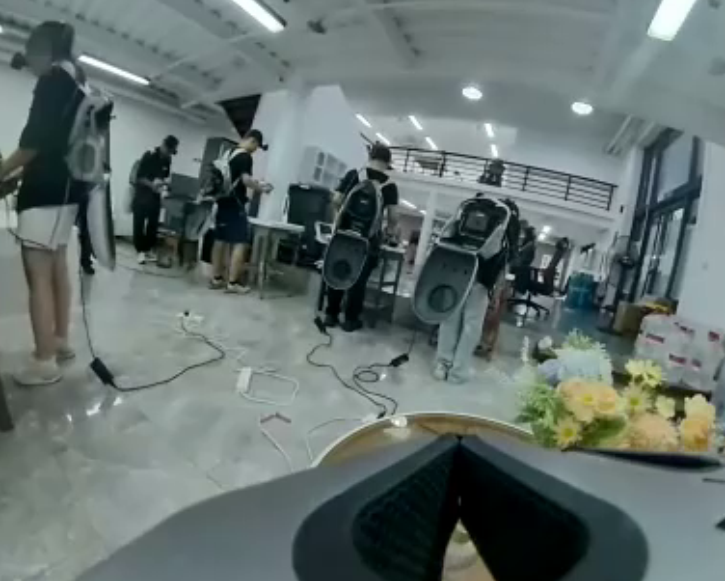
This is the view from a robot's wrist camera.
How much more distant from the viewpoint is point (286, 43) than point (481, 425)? 2.2 metres.
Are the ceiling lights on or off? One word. On
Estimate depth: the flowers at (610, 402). 0.2 metres.
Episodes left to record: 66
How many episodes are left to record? There are 66 episodes left to record.
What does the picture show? Several people wearing backpacks stand at tables in a bright white room with cables on the shiny floor, with flowers and a dark gripper in the foreground.
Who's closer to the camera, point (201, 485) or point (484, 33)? Point (201, 485).
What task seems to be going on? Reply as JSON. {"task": "people wearing backpacks working at tables"}
